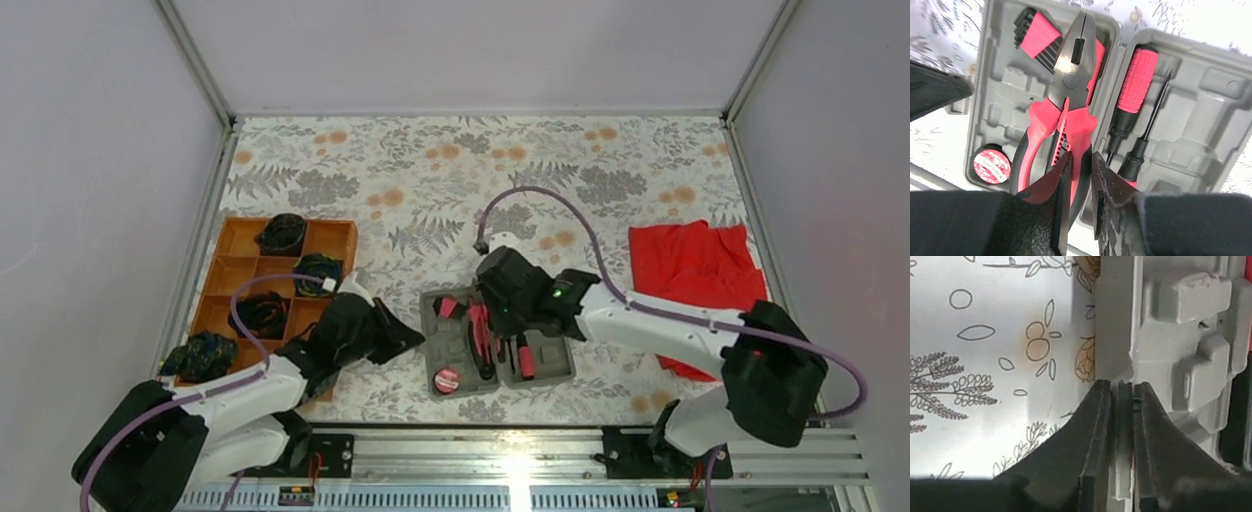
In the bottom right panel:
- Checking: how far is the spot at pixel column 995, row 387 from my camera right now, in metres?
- 0.148 metres
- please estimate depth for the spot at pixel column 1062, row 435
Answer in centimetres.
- 10.1 centimetres
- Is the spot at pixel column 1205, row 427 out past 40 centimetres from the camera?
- Nope
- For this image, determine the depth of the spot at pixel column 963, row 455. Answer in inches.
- 5.9 inches
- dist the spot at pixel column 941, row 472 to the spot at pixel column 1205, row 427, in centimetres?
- 12.4 centimetres
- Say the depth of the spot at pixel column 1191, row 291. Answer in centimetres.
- 16.1 centimetres
